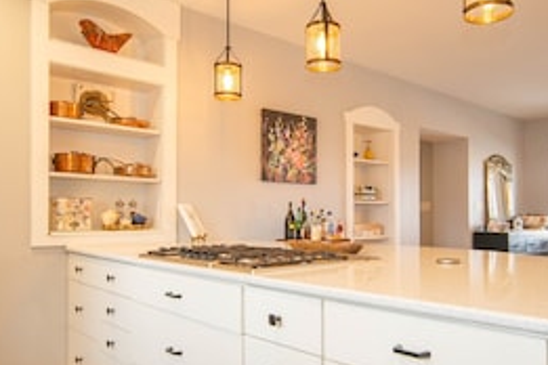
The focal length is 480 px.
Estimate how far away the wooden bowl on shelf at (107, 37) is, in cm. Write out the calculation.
Edges: (77, 22), (130, 40)
True size ≈ 35.3 cm
Size in the image = √((130 - 77)² + (40 - 22)²) = 56 px
Depth = focal length · true size / size in the image = 480 · 35.3 / 56 = 302.6 cm
